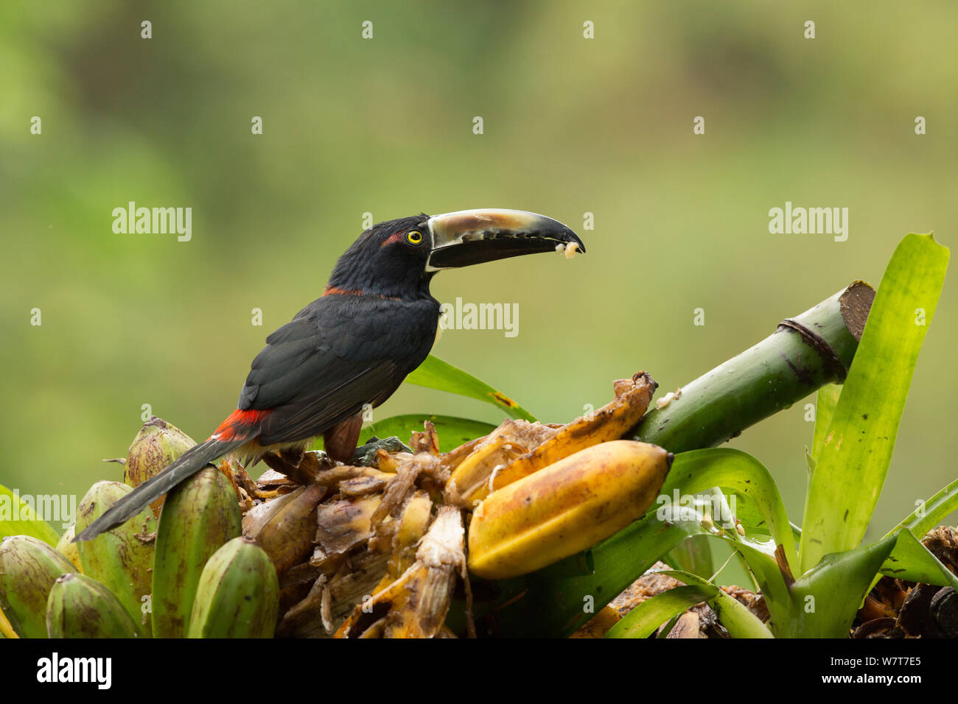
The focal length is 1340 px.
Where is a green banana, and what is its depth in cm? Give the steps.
Location: (189, 545)
Endpoints: (158, 637), (216, 468)
Apparent size = sqrt((216 - 158)^2 + (637 - 468)^2) = 179 px
True size ≈ 9.7 cm
Distance = focal length * true size / apparent size = 1340 * 9.7 / 179 = 72.6 cm
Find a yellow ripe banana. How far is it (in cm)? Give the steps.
Location: (553, 446)
Endpoints: (447, 493), (656, 385)
Apparent size = sqrt((656 - 447)^2 + (493 - 385)^2) = 235 px
True size ≈ 13.1 cm
Distance = focal length * true size / apparent size = 1340 * 13.1 / 235 = 74.7 cm
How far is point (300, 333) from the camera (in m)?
1.048
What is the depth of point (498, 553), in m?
0.697
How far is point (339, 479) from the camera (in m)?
0.776
